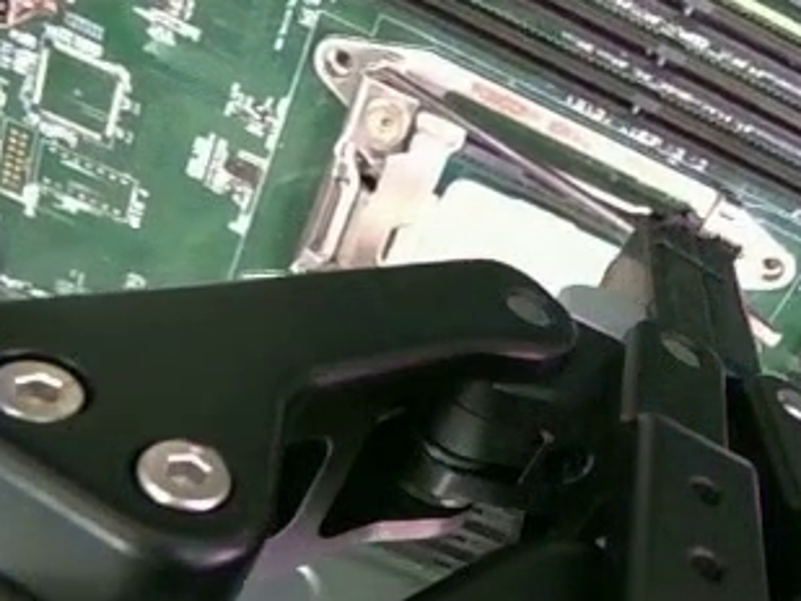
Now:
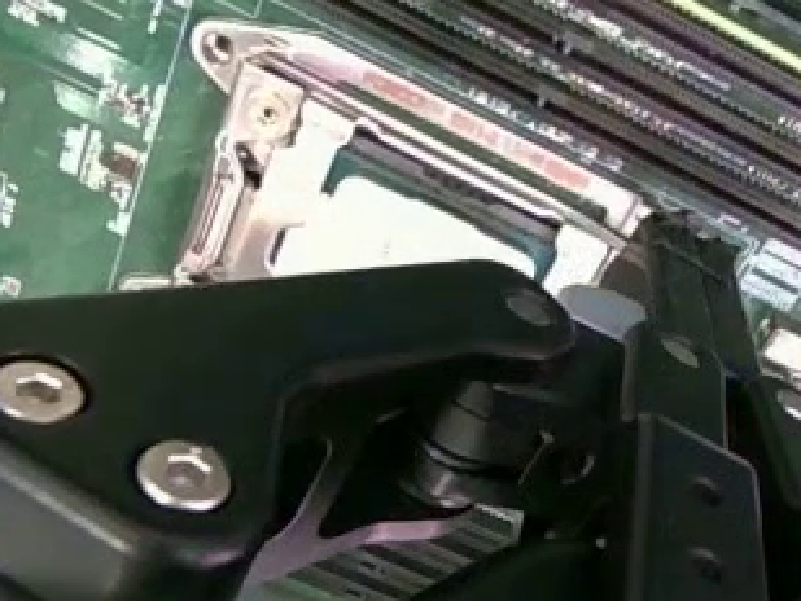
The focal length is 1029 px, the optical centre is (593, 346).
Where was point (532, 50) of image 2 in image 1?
[627, 62]
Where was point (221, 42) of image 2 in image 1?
[341, 57]
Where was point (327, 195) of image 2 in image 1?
[437, 197]
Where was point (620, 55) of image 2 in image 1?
[708, 66]
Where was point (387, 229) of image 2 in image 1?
[495, 227]
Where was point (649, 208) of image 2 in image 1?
[730, 204]
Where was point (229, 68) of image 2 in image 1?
[348, 81]
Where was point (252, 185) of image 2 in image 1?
[367, 188]
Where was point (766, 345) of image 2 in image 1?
out of view
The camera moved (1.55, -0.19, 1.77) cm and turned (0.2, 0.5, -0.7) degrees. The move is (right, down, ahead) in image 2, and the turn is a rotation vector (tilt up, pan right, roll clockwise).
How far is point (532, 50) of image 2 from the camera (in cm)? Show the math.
Same point in image 1: (627, 62)
Lens distortion: small
Without the rotation = (627, 62) rotated by (-0.2, -0.5, 0.7) degrees = (621, 66)
Disparity in x = 621 - 532 = 89 px
Pixels from centre = 621 - 593 = 28 px
Depth = (focal length * move right - pixels from centre * move ahead) / disparity = (1029 * 1.55 - 28 * 1.77) / 89 = (1594.95 - 49.56) / 89 = 1545.39 / 89 = 17.4 cm
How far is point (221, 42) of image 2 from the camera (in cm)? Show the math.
Same point in image 1: (341, 57)
Lens distortion: small
Without the rotation = (341, 57) rotated by (-0.2, -0.5, 0.7) degrees = (335, 57)
Disparity in x = 335 - 221 = 114 px
Pixels from centre = 335 - 593 = -258 px
Depth = (focal length * move right - pixels from centre * move ahead) / disparity = (1029 * 1.55 - (-258) * 1.77) / 114 = (1594.95 - (-456.66)) / 114 = 2051.61 / 114 = 18.0 cm
